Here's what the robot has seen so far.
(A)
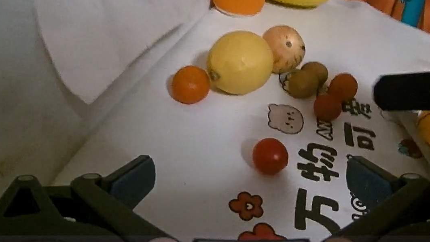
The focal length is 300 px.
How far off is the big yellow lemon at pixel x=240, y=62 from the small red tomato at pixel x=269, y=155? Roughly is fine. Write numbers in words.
Nine centimetres
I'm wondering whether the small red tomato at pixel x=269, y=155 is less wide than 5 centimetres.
Yes
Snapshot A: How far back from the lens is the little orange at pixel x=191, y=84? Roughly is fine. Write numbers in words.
Twenty-four centimetres
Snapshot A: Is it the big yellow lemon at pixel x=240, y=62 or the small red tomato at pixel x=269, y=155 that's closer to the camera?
The small red tomato
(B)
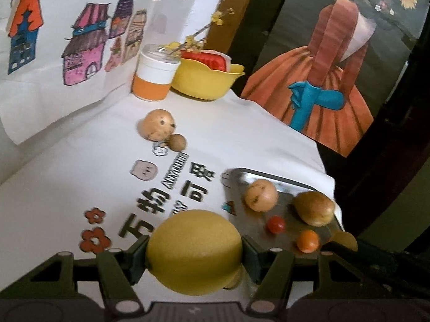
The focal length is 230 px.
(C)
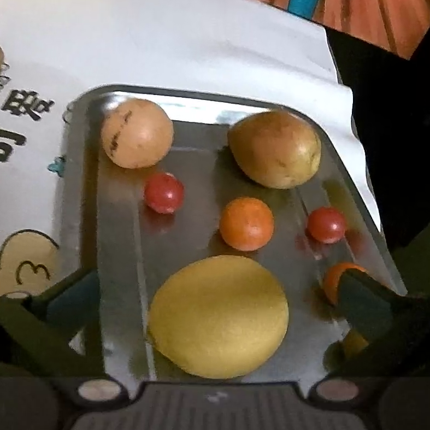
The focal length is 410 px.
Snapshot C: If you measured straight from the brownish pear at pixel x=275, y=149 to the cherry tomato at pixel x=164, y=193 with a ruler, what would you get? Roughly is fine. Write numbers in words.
Eight centimetres
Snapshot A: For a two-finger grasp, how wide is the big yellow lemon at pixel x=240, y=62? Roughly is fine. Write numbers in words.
Six centimetres
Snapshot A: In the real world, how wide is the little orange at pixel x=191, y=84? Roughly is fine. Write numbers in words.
Four centimetres
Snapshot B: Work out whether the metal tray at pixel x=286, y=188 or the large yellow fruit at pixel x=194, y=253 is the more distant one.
The metal tray
